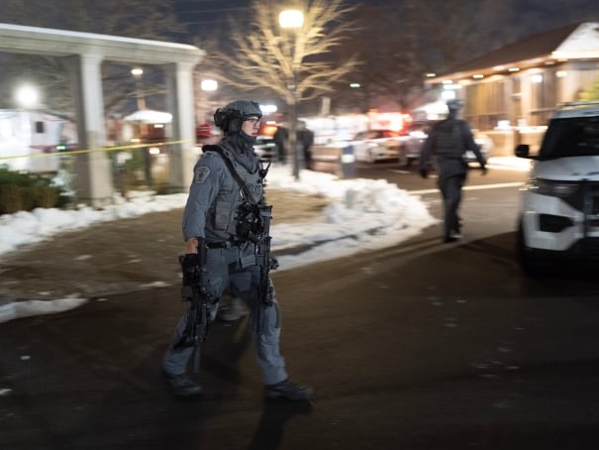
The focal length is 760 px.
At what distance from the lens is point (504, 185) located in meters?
18.3

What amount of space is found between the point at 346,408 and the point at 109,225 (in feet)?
28.5

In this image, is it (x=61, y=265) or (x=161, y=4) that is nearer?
(x=61, y=265)

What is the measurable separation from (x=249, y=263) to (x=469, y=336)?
7.53ft

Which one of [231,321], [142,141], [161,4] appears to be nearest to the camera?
[231,321]

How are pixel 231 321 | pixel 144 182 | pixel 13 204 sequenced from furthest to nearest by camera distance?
1. pixel 144 182
2. pixel 13 204
3. pixel 231 321

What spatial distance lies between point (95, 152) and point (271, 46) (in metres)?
14.8

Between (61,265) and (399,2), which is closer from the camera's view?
(61,265)

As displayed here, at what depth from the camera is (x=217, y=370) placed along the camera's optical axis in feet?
18.2

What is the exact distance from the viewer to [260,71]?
3547 centimetres

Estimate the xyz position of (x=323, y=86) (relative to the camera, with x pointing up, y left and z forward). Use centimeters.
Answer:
(634, -108, 3492)

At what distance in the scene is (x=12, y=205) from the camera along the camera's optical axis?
1312 centimetres

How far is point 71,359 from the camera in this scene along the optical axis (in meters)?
5.89

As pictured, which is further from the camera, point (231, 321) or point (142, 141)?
point (142, 141)

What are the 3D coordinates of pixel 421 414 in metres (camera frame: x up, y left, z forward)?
(-1.14, -0.73, 4.57)

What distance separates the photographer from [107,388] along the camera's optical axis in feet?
17.1

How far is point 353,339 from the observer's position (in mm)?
6231

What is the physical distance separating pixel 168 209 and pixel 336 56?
1679 inches

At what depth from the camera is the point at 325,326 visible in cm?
667

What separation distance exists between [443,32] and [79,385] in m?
50.7

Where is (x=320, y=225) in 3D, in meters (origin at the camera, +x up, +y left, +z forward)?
(-0.01, -0.32, 11.88)

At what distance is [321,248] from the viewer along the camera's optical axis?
10456mm

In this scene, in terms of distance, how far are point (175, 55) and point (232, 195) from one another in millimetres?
13045
